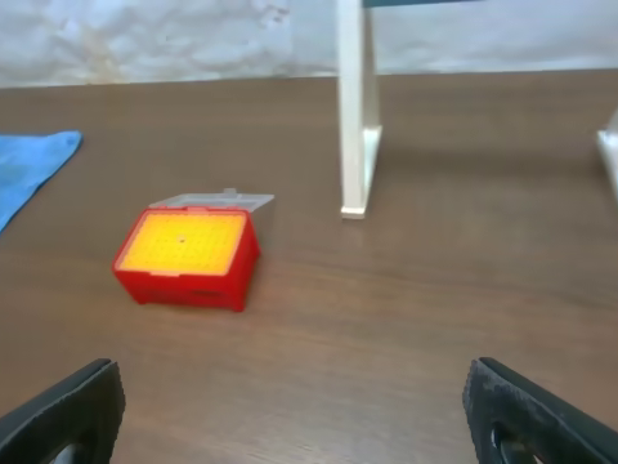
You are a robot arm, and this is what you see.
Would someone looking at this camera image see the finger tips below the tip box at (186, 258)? Yes.
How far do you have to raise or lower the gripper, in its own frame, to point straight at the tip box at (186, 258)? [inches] The up/down offset of the tip box at (186, 258) from the tool axis, in the gripper's own frame, is 5.2 inches down.
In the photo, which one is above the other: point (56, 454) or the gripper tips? The gripper tips appear above point (56, 454) in the photo.
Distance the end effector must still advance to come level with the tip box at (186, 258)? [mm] It's 270 millimeters.
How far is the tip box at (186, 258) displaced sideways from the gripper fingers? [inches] 4.2 inches left to line up with the tip box at (186, 258).
